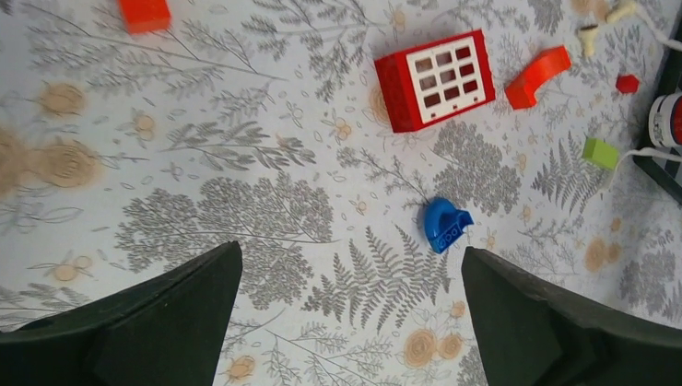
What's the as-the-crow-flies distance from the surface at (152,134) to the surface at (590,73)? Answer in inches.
Around 18.8 in, point to point.

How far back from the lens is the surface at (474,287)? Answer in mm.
It's about 133 mm away.

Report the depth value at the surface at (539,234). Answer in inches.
It's roughly 17.6 in from the lens.

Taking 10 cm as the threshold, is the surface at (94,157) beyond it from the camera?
yes

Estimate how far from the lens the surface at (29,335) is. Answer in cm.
Somewhere near 6.5 cm.

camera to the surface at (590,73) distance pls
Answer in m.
Close to 0.463 m.

